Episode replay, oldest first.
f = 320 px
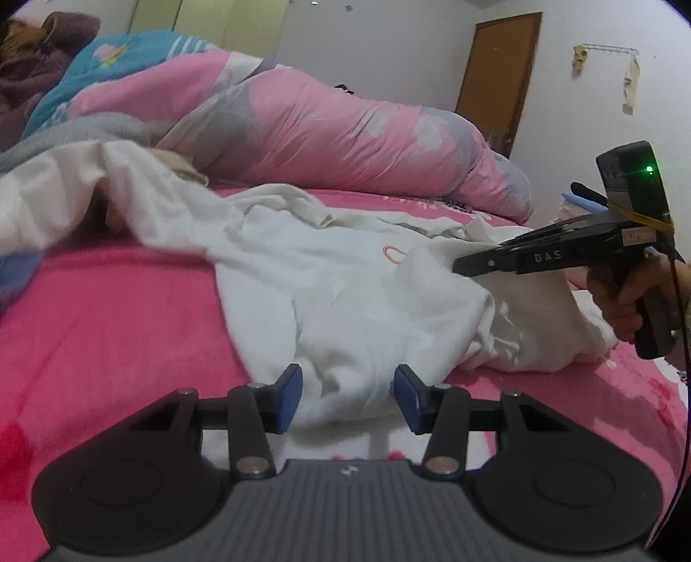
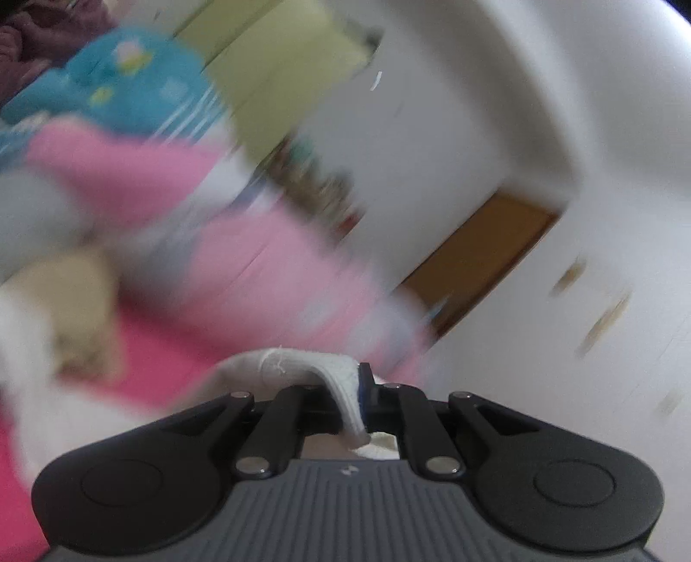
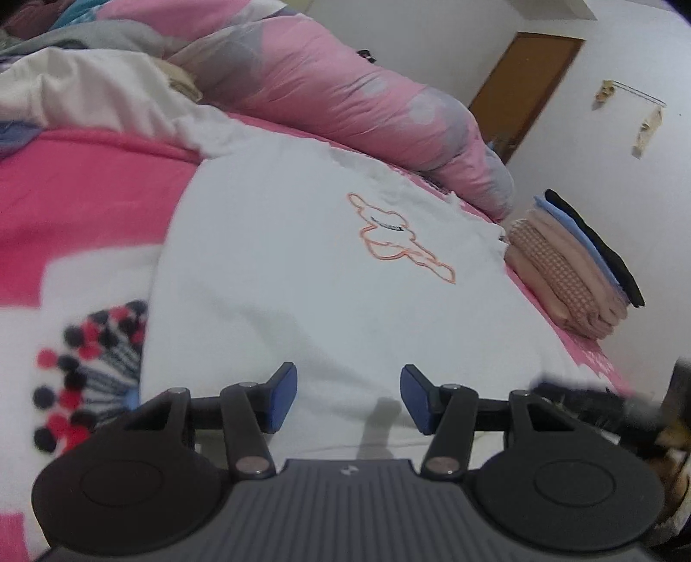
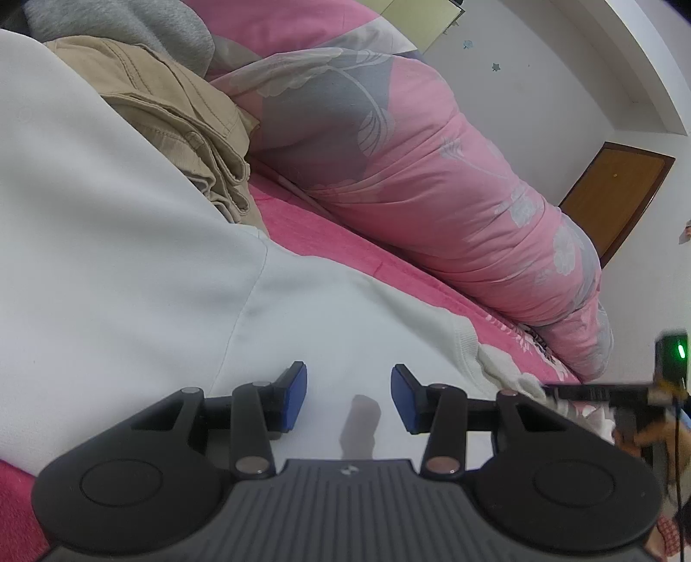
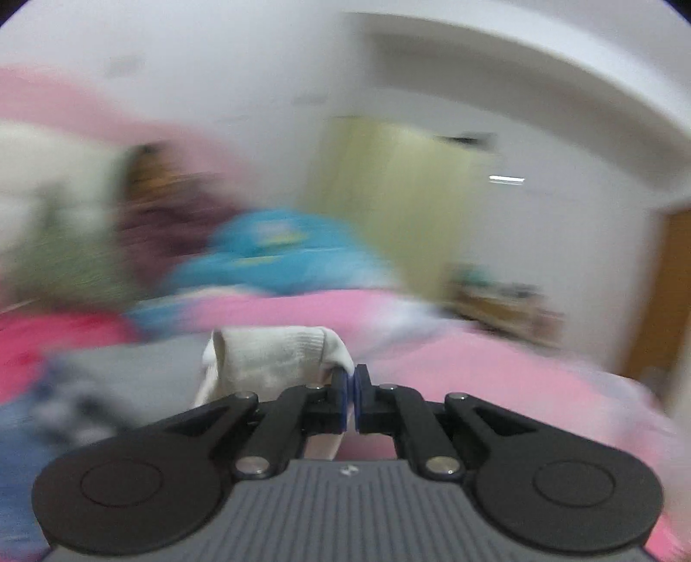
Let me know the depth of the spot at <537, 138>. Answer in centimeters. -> Around 201.8 cm.
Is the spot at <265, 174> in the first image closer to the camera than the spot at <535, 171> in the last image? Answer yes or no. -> Yes.
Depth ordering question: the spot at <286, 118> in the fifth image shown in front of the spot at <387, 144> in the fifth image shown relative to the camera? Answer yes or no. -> Yes.
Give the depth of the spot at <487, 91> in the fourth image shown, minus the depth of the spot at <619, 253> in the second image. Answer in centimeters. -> 33.4 cm.
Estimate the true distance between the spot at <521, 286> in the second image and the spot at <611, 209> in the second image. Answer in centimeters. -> Around 98.8 cm.
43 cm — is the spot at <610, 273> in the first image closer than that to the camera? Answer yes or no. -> Yes.
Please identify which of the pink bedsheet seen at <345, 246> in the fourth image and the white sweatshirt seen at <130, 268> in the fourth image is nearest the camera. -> The white sweatshirt.
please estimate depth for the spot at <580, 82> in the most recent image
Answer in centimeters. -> Around 134.2 cm.
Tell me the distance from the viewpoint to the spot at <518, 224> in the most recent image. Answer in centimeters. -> Around 214.1 cm.
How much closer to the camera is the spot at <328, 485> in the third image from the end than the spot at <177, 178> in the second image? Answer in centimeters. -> 35.2 cm.
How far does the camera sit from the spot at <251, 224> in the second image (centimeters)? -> Around 51.0 cm.
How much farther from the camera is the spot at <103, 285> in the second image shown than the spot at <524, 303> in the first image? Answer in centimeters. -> 14.8 cm.
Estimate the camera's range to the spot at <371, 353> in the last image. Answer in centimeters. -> Around 49.3 cm.
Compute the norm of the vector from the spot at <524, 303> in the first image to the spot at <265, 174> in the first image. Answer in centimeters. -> Around 51.9 cm.
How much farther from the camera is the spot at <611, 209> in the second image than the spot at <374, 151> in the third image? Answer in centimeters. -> 99.0 cm.
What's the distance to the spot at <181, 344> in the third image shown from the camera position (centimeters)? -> Around 14.1 cm.
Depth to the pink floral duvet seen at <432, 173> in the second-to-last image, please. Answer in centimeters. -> Around 33.1 cm.
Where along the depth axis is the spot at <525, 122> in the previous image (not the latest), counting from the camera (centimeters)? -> Around 193.1 cm.
